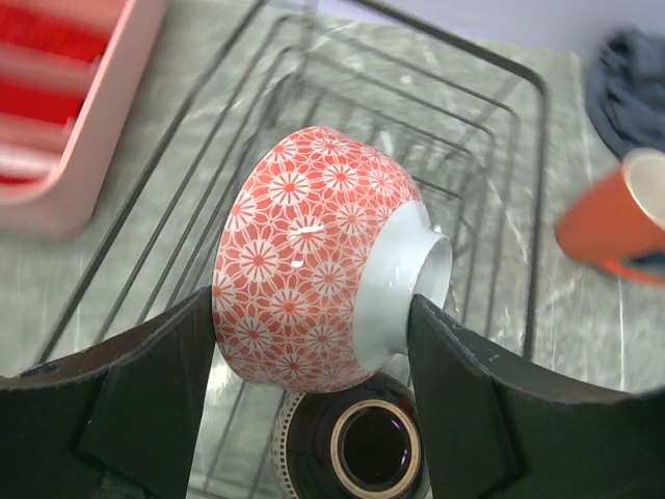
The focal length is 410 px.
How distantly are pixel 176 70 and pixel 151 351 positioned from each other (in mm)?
400

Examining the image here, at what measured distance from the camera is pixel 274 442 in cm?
26.5

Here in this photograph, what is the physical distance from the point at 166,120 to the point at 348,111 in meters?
0.185

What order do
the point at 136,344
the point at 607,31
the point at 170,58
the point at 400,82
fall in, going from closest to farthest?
the point at 136,344, the point at 170,58, the point at 400,82, the point at 607,31

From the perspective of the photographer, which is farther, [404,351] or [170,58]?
[170,58]

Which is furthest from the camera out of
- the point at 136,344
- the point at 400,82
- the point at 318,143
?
the point at 400,82

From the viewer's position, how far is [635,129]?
499 millimetres

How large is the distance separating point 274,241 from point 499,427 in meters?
0.083

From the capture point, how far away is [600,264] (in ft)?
1.367

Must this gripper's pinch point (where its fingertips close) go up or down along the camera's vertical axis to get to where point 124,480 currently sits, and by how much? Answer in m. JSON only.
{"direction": "down", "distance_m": 0.027}

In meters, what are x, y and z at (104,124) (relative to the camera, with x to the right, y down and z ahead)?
(-0.177, -0.100, 0.314)

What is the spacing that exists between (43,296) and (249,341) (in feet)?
0.832

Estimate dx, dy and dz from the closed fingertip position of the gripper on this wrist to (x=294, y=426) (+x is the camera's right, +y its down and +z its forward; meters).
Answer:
(-0.017, 0.091, 0.104)

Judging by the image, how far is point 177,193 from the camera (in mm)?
357

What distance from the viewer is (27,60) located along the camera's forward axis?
30.0 centimetres

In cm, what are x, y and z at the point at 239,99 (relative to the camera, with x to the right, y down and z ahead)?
(-9.3, -15.5, 41.2)

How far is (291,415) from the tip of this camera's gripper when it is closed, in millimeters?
141

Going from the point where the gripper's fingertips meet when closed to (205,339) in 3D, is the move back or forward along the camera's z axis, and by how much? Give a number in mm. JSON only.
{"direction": "back", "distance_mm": 26}

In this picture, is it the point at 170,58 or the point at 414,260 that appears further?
the point at 170,58

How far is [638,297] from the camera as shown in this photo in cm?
43.0

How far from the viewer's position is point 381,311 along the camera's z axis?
0.443 feet

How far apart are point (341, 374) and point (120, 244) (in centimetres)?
26.3

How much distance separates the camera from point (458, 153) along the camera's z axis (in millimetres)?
451

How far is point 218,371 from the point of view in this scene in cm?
31.0

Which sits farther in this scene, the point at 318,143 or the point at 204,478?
the point at 204,478

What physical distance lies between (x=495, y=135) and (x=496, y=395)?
0.470 meters

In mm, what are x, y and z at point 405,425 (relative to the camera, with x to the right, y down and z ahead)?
(45, 103, 241)
